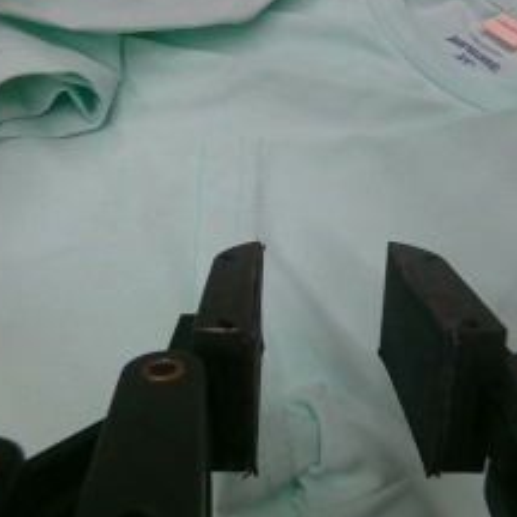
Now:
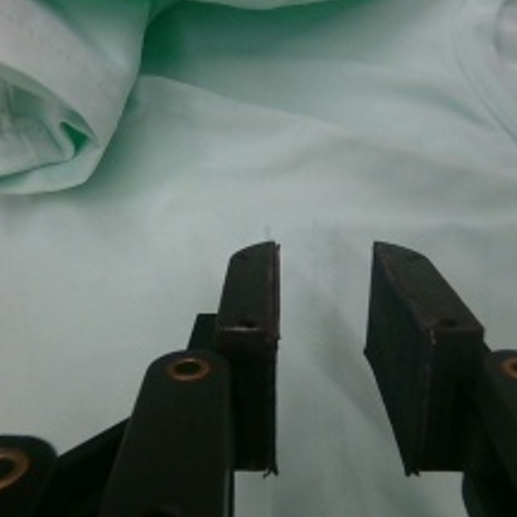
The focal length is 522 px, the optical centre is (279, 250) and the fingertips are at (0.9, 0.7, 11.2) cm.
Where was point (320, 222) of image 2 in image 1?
[247, 138]
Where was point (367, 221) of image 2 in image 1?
[288, 137]
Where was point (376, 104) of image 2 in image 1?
[299, 44]
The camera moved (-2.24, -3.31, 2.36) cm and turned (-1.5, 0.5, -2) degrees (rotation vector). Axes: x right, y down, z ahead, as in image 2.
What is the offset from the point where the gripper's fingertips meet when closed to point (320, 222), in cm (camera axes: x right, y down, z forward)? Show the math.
Match in image 1: (247, 138)
Lens distortion: small
With the camera's turn undone = (247, 138) rotated by (1.5, -0.5, 2) degrees = (246, 122)
Parallax in y = 122 - 222 = -100 px
Pixels from centre = 122 - 250 = -128 px
Depth = (focal length · move down - pixels from centre · move ahead) / parallax = (522 · (-3.31) - (-128) · 2.36) / (-100) = (-1727.82 - (-302.08)) / (-100) = -1425.74 / (-100) = 14.3 cm
Right of the camera = (x - centre x) · depth / focal length = (320 - 279) · 14.3 / 522 = 1.1 cm
Down from the camera = (y - centre y) · depth / focal length = (222 - 250) · 14.3 / 522 = -0.8 cm
Offset = (right, down, depth) - fingertips = (1.1, -0.8, 14.3) - (0.9, 0.7, 11.2) = (0.2, -1.5, 3.1) cm
Between the fingers? no
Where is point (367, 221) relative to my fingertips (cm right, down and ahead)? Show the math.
Match in image 1: (288, 137)
Lens distortion: small
With the camera's turn undone = (288, 137) rotated by (1.5, -0.5, 2) degrees = (288, 123)
Parallax in y = 123 - 221 = -98 px
Pixels from centre = 123 - 250 = -127 px
Depth = (focal length · move down - pixels from centre · move ahead) / parallax = (522 · (-3.31) - (-127) · 2.36) / (-98) = (-1727.82 - (-299.72)) / (-98) = -1428.1 / (-98) = 14.6 cm
Right of the camera = (x - centre x) · depth / focal length = (367 - 279) · 14.6 / 522 = 2.5 cm
Down from the camera = (y - centre y) · depth / focal length = (221 - 250) · 14.6 / 522 = -0.8 cm
Offset = (right, down, depth) - fingertips = (2.5, -0.8, 14.6) - (0.9, 0.7, 11.2) = (1.6, -1.5, 3.4) cm
Between the fingers? no
